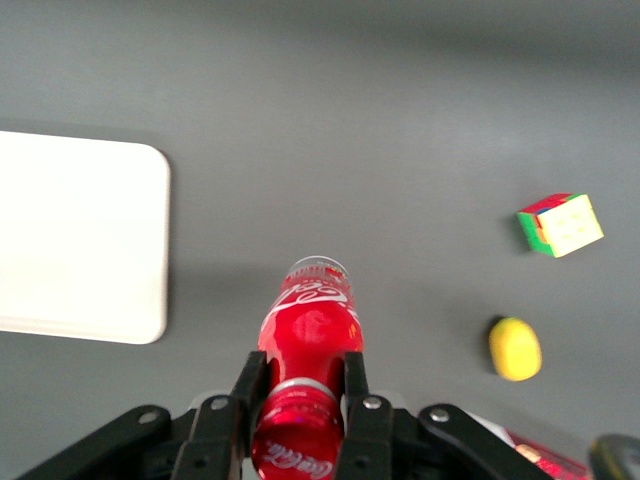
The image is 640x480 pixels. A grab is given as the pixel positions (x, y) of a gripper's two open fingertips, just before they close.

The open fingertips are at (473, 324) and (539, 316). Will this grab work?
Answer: No

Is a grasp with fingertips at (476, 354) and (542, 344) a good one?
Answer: Yes

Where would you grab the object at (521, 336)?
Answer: [[475, 348], [542, 340]]

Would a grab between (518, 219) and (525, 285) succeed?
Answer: No

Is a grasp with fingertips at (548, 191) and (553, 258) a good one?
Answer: Yes

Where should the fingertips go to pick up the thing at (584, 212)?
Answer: [[542, 190], [562, 257]]

